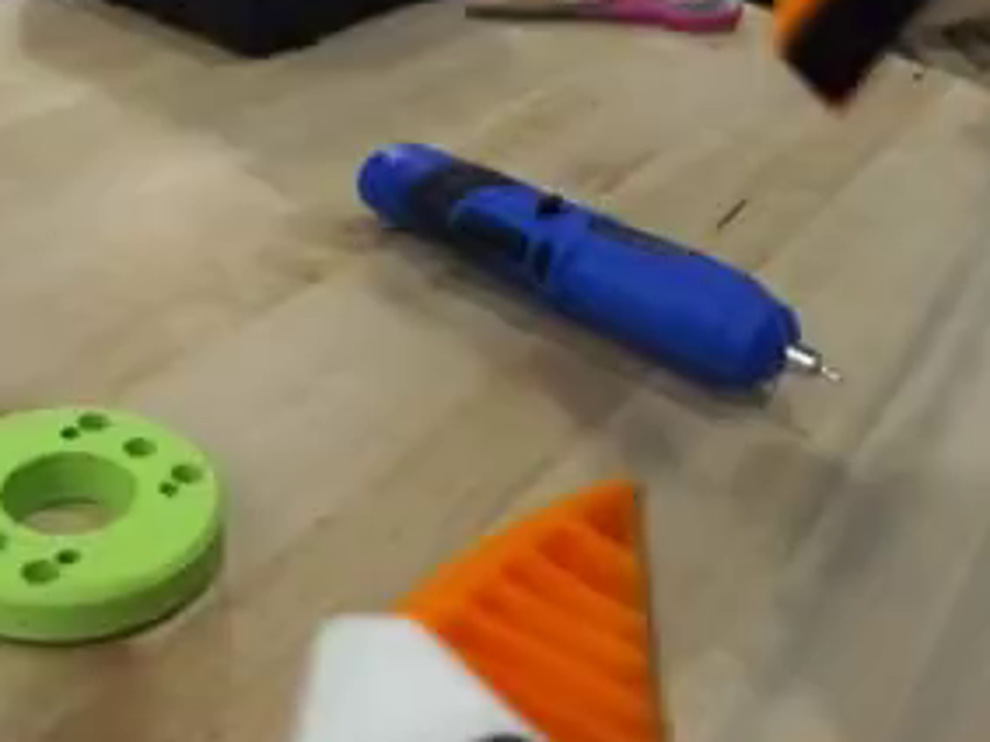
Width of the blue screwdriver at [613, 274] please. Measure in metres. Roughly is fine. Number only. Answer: 0.04
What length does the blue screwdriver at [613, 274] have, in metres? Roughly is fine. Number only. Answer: 0.22
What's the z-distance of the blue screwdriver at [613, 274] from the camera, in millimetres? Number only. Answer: 511
